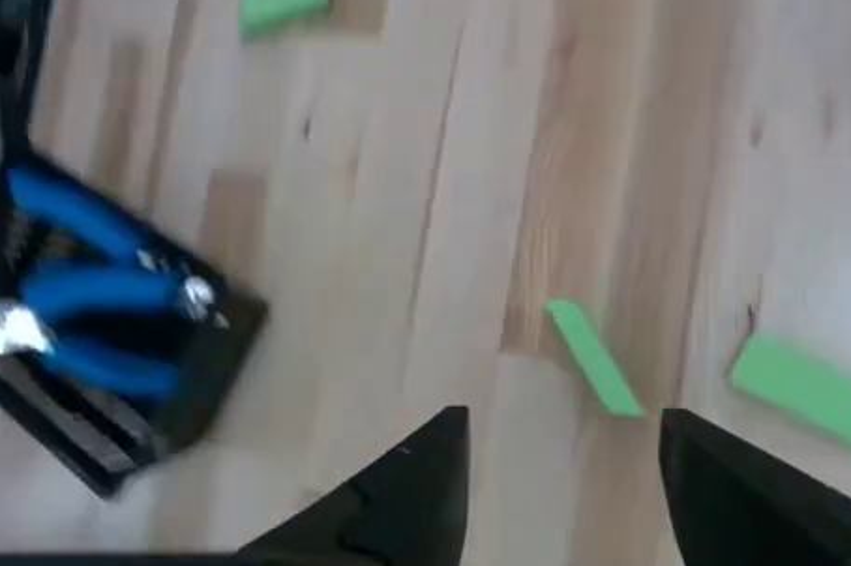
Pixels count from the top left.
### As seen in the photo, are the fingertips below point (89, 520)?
no

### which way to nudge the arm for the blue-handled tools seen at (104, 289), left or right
left

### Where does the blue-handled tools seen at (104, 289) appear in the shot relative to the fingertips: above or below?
above

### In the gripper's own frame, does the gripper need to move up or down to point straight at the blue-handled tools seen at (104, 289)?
down

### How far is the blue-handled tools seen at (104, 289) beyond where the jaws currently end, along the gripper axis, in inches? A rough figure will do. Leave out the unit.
7

